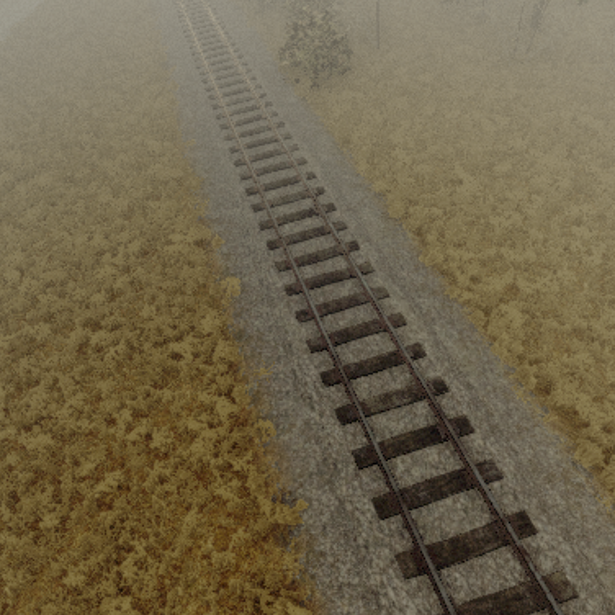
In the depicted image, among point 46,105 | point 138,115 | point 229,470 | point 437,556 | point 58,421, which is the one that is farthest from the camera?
point 46,105

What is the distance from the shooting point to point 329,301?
14017 mm

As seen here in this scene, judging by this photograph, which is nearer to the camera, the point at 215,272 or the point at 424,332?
the point at 424,332

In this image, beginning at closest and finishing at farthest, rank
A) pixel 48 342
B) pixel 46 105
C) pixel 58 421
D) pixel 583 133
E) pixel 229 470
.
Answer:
pixel 229 470
pixel 58 421
pixel 48 342
pixel 583 133
pixel 46 105

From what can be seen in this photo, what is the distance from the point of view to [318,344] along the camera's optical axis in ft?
43.1

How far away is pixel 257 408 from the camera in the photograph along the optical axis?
12509mm

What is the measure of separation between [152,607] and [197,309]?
21.9 feet

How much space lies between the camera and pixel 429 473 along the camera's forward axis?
1103 cm

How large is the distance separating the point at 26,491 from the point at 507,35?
27.0m

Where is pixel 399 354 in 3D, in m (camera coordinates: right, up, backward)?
(2.09, -0.99, -12.79)

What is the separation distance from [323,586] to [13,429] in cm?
811

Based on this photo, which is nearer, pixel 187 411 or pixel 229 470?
pixel 229 470

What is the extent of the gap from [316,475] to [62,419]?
654cm

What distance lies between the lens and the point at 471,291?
14822 mm

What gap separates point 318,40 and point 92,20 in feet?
69.4

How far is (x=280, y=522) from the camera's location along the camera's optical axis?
10638 millimetres

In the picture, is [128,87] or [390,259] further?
[128,87]

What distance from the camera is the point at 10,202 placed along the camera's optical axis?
18.9 meters

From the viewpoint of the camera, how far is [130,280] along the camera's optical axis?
51.2 ft

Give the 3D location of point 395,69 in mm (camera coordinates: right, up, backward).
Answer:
(3980, 11017, -23305)

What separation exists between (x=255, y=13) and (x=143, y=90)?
10.5 meters

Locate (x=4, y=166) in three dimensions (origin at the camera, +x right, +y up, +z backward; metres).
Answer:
(-13.63, 6.34, -21.58)

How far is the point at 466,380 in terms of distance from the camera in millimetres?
12484
